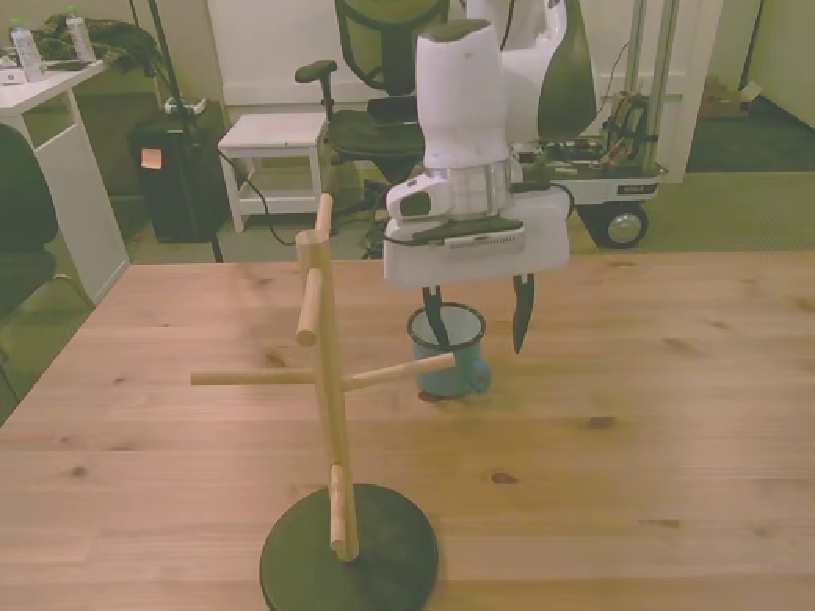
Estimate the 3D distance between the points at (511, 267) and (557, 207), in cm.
7.7
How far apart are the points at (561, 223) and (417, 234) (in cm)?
15.0
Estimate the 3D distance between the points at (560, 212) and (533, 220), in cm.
2.8
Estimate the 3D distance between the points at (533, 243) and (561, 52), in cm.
19.2
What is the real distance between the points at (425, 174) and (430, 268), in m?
0.098
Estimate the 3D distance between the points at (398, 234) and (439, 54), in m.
0.176
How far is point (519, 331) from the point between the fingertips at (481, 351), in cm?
5.0
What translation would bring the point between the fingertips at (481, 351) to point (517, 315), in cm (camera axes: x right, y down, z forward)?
3.6, -4.2, -2.6
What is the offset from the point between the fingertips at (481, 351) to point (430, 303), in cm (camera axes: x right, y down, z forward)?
-6.1, -5.6, -3.4
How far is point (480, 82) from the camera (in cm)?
56.9
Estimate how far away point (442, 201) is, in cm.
60.9
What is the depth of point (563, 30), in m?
0.644
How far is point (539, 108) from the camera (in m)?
0.631
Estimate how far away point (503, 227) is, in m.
0.644
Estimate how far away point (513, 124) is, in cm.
65.1
